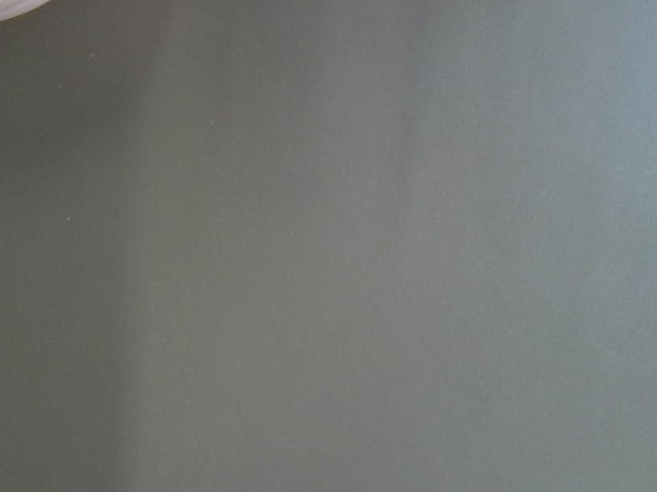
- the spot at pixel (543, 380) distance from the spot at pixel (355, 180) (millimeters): 167
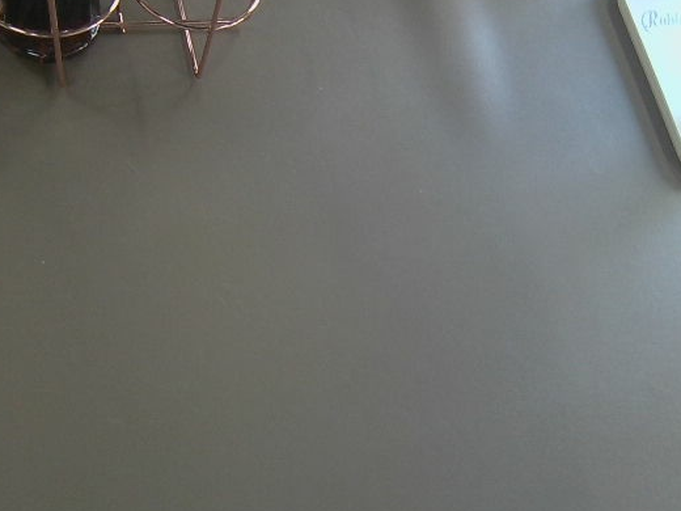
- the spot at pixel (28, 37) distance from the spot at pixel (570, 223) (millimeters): 415
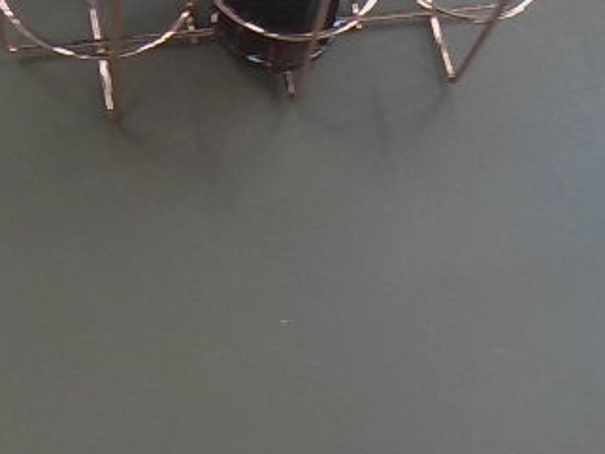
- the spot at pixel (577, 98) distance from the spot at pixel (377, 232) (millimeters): 145
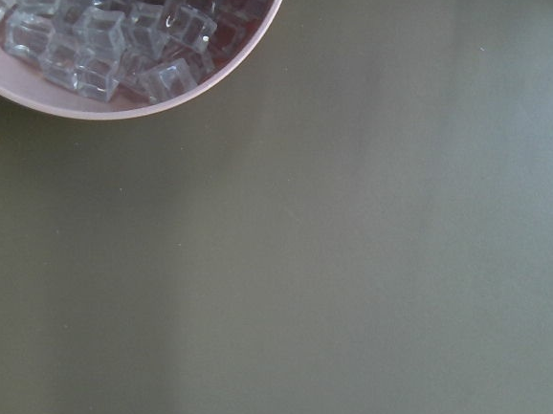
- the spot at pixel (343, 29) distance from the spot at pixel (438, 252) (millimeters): 186
